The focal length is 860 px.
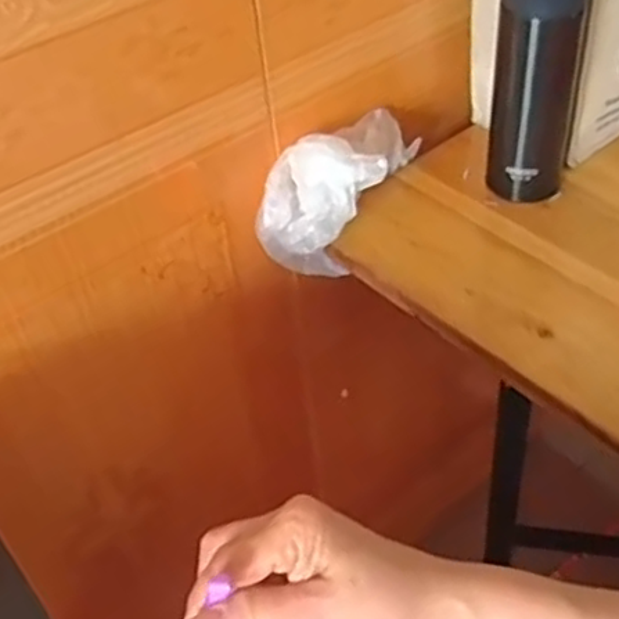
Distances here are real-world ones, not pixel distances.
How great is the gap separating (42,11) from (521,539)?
3.043 feet

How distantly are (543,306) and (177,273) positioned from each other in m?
0.29

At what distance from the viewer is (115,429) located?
767 millimetres

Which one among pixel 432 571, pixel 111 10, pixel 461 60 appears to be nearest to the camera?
pixel 432 571

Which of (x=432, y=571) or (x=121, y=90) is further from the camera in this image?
(x=121, y=90)

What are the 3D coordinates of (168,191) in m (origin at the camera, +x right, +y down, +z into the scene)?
(-0.106, -0.089, 0.656)

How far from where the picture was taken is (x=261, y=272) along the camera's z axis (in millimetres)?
765

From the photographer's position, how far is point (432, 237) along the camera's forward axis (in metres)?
0.70

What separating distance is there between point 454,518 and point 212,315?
1.791 feet

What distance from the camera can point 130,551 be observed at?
0.84 metres

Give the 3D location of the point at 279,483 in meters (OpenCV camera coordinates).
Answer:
(-0.032, 0.192, 0.950)

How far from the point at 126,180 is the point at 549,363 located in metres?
0.33

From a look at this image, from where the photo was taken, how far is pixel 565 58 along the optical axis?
2.137 feet

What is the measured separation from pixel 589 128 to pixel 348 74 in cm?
21.5

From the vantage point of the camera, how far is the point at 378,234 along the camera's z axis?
0.70m

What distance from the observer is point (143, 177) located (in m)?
0.64

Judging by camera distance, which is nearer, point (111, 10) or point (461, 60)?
point (111, 10)

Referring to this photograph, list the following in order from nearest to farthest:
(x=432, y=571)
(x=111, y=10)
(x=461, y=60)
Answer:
(x=432, y=571) < (x=111, y=10) < (x=461, y=60)

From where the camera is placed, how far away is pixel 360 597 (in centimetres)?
39.1

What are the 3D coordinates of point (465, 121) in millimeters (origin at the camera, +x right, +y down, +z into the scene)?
(152, -182, 817)

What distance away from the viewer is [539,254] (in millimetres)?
671

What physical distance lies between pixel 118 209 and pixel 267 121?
0.459 feet
